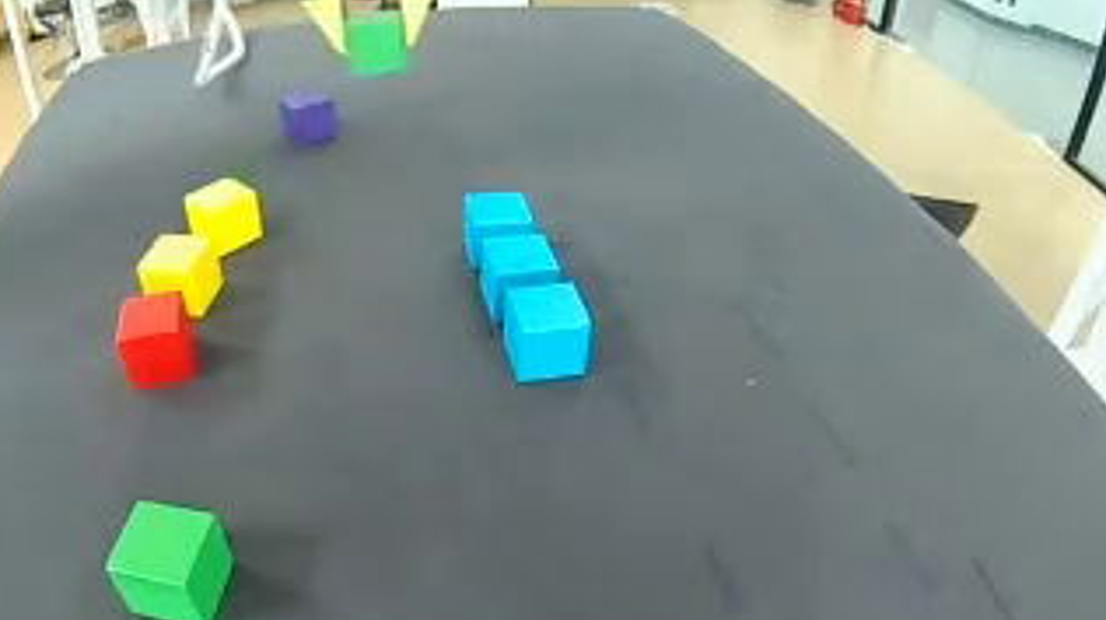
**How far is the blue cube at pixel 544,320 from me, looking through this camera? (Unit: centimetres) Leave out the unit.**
30

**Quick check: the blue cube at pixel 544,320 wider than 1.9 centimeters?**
yes

